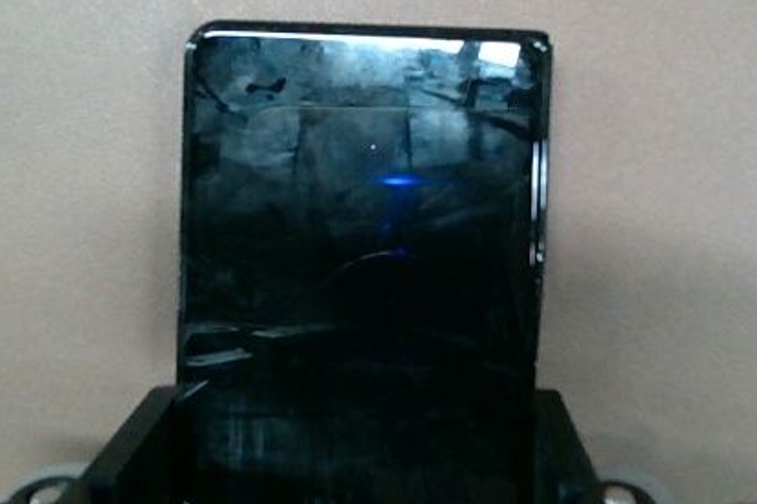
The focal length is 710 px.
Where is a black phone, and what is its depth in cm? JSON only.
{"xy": [368, 162], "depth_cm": 13.4}
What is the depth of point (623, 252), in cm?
15.3
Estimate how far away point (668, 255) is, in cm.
15.3
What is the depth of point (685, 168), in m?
0.152
